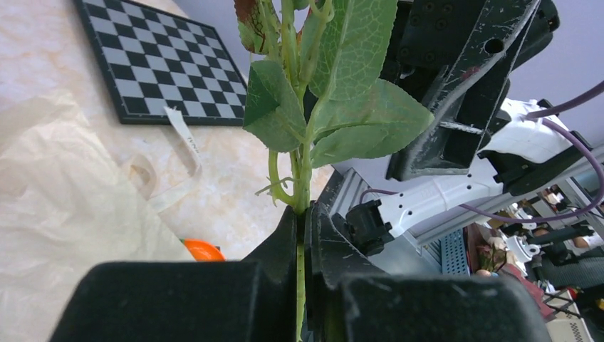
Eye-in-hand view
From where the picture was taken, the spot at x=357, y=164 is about 88.8 centimeters away.
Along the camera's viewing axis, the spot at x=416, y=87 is 18.9 centimeters out.
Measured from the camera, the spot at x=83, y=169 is 36.4 centimeters away.
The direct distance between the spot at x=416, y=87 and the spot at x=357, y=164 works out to 70.4 centimeters.
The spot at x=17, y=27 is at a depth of 45.5 centimeters.
